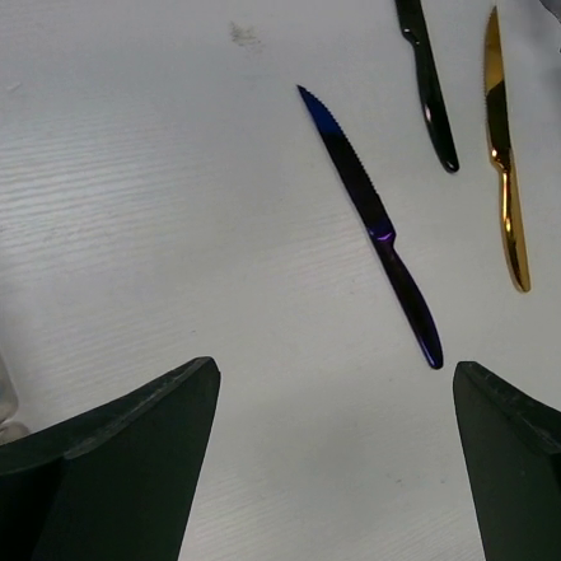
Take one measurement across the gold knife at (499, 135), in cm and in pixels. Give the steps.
True span ≈ 19.5 cm
Endpoints: (487, 32), (519, 291)
Span in the image = √((519 − 487)² + (291 − 32)²) = 261 px
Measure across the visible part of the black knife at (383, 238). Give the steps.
True span ≈ 20.0 cm
Endpoints: (317, 98), (442, 361)
Span in the image = √((442 − 317)² + (361 − 98)²) = 291 px
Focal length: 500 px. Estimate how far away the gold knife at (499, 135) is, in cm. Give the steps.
Distance = focal length × true span ÷ span in the image = 500 × 19.5 ÷ 261 = 37.4 cm
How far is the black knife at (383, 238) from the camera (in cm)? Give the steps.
Distance = focal length × true span ÷ span in the image = 500 × 20.0 ÷ 291 = 34.4 cm
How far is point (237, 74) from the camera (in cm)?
30.9
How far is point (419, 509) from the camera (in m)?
0.358
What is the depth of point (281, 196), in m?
0.320
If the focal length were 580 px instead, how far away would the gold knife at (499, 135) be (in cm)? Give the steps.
Distance = focal length × true span ÷ span in the image = 580 × 19.5 ÷ 261 = 43.3 cm
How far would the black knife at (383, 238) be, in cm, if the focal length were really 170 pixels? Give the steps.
Distance = focal length × true span ÷ span in the image = 170 × 20.0 ÷ 291 = 11.7 cm
